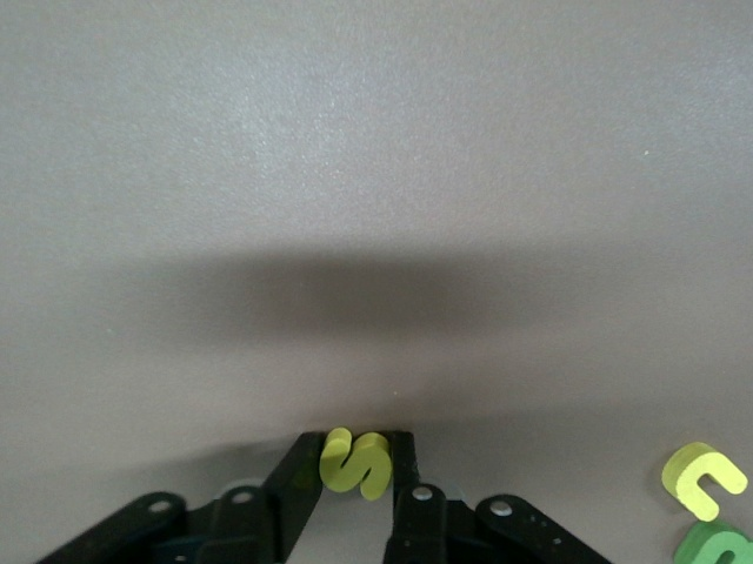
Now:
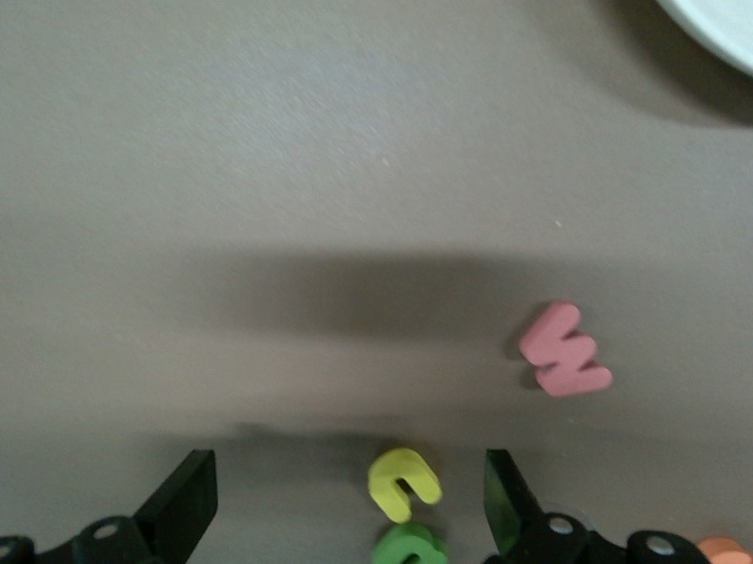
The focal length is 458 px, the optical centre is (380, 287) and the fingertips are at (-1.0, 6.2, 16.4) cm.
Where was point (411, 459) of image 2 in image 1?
[710, 451]
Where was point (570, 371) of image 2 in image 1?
out of view
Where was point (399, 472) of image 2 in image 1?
[704, 467]
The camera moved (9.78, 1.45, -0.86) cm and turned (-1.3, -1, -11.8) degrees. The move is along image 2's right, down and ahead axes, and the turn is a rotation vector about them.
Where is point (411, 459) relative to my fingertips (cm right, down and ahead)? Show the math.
Same point in image 1: (710, 451)
Lens distortion: small
Corrected for the turn = (710, 451) rotated by (1.3, 1, 11.8) degrees = (679, 506)
Shift in x = 679 - 411 = 268 px
Pixels from centre = 679 - 380 = 299 px
Depth = (focal length * move right - pixels from centre * move ahead) / shift = (458 * 9.78 - 299 * (-0.86)) / 268 = (4479.24 - (-257.14)) / 268 = 4736.38 / 268 = 17.7 cm
Right of the camera = (x - centre x) * depth / focal length = (411 - 380) * 17.7 / 458 = 1.2 cm
Down from the camera = (y - centre y) * depth / focal length = (459 - 287) * 17.7 / 458 = 6.6 cm
From the fingertips = (right, down, depth) - fingertips = (1.2, 6.6, 17.7) - (-1.0, 6.2, 16.4) = (2.2, 0.4, 1.3) cm
Between the fingers? maybe
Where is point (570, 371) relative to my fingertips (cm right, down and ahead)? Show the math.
Same point in image 1: out of view, so can't triangulate
Depth by eye ≈ 16.7 cm
Right of the camera = (x - centre x) * depth / focal length = (570 - 380) * 16.7 / 458 = 6.9 cm
Down from the camera = (y - centre y) * depth / focal length = (371 - 287) * 16.7 / 458 = 3.1 cm
From the fingertips = (right, down, depth) - fingertips = (6.9, 3.1, 16.7) - (-1.0, 6.2, 16.4) = (7.9, -3.1, 0.3) cm
Between the fingers? no
